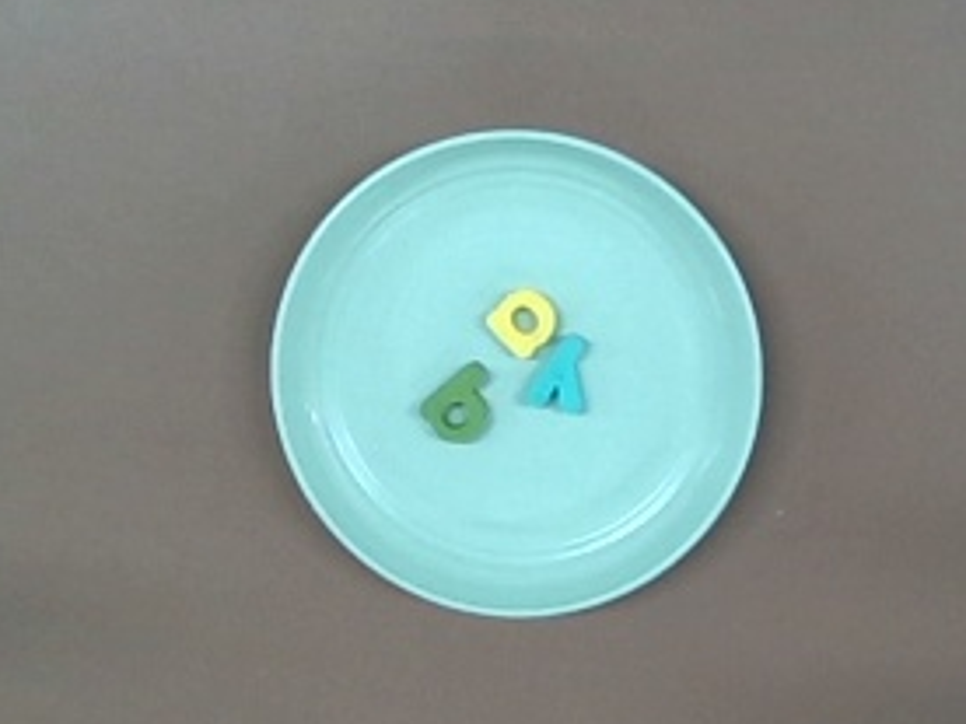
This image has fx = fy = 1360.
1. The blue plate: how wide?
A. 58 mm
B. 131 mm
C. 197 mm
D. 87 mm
C
